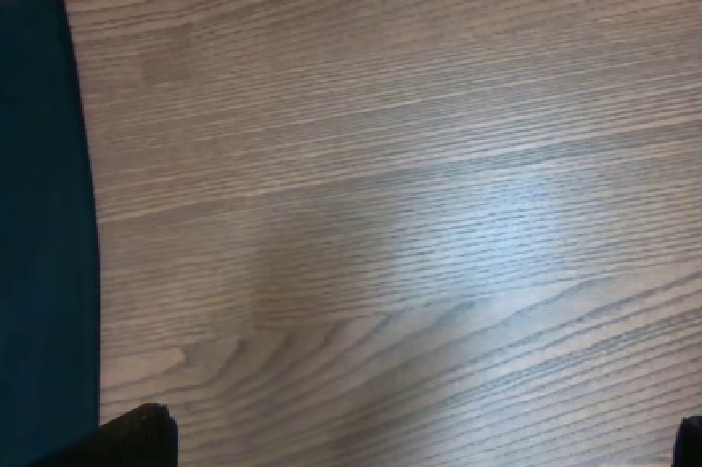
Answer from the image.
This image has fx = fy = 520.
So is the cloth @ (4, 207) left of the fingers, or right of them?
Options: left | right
left
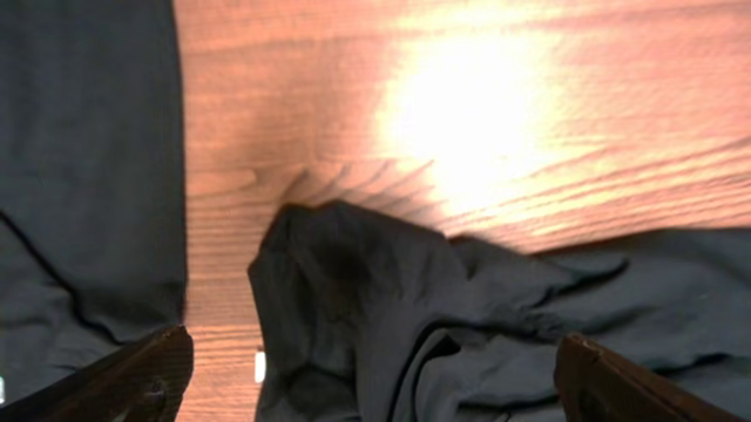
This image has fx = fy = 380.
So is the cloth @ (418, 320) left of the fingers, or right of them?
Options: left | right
right
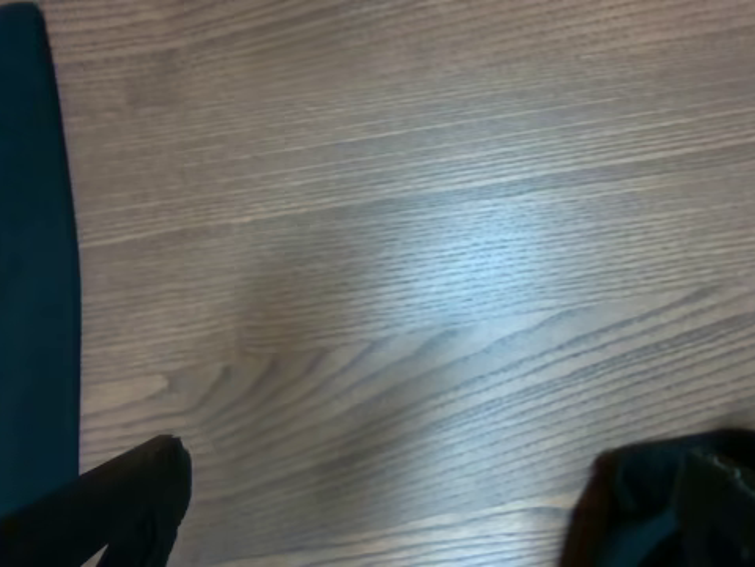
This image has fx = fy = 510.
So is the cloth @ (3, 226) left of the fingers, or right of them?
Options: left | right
left
